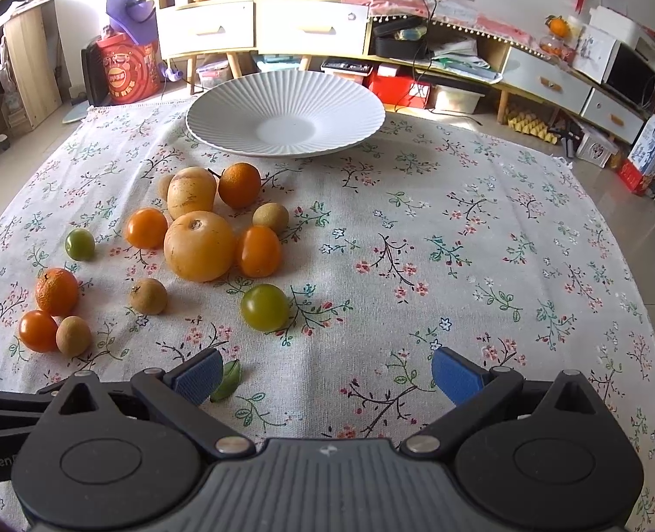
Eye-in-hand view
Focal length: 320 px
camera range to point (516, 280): 9.2 inches
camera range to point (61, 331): 6.0 inches
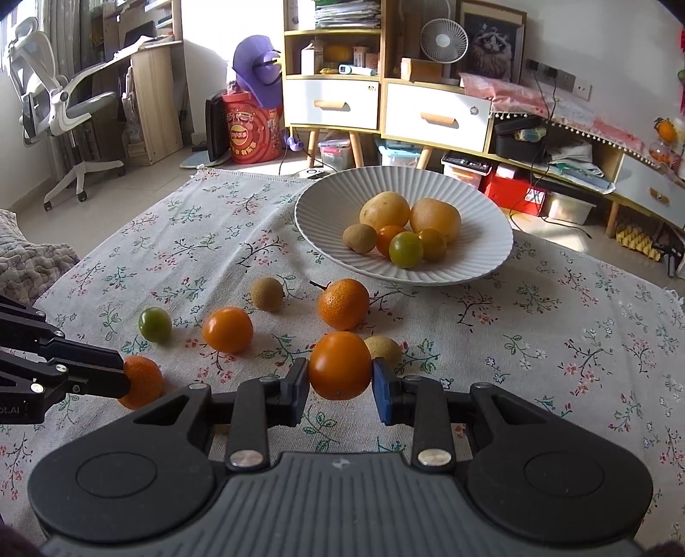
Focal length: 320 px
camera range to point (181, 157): 59.8 inches
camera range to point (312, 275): 11.0 inches
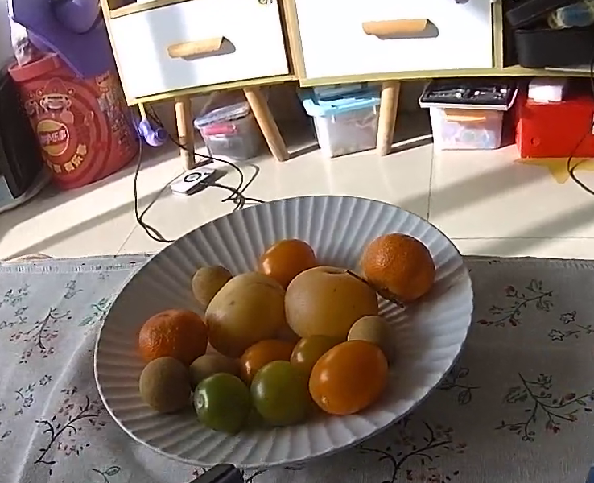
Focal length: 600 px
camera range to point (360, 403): 10.0 inches
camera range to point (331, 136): 49.4 inches
